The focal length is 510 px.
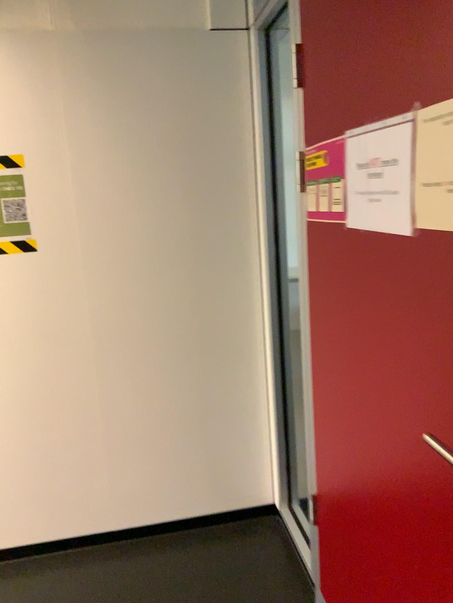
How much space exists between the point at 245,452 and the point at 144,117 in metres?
1.50

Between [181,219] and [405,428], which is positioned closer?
[405,428]

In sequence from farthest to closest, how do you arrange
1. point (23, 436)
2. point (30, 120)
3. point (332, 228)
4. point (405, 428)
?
point (23, 436) → point (30, 120) → point (332, 228) → point (405, 428)

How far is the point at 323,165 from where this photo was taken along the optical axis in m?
1.43

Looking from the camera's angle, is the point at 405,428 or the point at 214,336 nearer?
the point at 405,428

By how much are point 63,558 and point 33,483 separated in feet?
1.20

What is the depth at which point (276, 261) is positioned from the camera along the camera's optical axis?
2088mm

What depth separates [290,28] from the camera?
1.81 m

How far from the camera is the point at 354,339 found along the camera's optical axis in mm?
1295

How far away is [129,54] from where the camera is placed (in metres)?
1.93

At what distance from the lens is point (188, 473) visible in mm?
2258

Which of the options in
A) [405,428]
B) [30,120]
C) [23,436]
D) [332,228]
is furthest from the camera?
[23,436]

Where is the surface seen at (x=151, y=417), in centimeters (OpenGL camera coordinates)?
(-32, -53, -218)

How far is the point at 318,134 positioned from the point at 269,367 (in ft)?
3.65

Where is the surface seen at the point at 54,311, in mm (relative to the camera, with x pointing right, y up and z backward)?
(-689, -65, -2033)

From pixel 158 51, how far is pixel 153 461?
1693mm

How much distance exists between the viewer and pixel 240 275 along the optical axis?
2.15 metres

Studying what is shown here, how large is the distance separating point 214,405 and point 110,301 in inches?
25.3

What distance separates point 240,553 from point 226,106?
1.88m

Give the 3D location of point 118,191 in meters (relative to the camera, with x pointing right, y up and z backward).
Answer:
(-0.43, 0.41, -2.00)

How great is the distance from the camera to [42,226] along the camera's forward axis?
6.45 feet

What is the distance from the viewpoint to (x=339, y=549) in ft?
5.10

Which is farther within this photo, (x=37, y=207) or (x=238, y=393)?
(x=238, y=393)
